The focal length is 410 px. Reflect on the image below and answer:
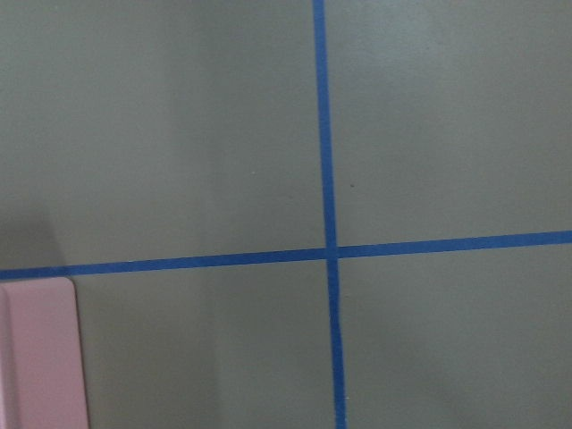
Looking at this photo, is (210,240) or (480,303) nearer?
(480,303)

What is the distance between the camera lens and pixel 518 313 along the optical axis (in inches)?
13.22

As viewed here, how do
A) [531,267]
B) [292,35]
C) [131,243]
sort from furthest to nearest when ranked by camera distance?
[131,243] > [292,35] > [531,267]

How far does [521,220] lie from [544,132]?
73 millimetres

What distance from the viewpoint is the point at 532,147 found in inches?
13.17

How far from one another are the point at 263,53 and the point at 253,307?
0.753 ft

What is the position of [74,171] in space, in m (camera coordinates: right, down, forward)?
(-0.207, -0.041, 0.404)

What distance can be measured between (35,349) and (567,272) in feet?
1.437

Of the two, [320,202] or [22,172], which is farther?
[22,172]

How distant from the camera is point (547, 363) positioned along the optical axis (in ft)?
1.090

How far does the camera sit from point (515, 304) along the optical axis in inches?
13.23

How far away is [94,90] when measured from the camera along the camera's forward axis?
1.313 ft

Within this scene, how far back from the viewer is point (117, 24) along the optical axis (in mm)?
397

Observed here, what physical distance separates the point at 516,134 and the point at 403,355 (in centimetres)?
20.6

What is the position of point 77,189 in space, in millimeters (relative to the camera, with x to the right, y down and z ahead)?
(-204, -23, 403)

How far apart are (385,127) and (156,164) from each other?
212 mm

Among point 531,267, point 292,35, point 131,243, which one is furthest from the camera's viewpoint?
point 131,243

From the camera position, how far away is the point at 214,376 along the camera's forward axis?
1.242ft

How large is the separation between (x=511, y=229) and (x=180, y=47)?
0.332m

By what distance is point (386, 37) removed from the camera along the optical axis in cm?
35.4

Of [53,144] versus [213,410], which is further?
[53,144]

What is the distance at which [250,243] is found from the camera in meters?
0.373

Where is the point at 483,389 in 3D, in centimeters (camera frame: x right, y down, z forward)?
(16.3, 14.6, 34.0)
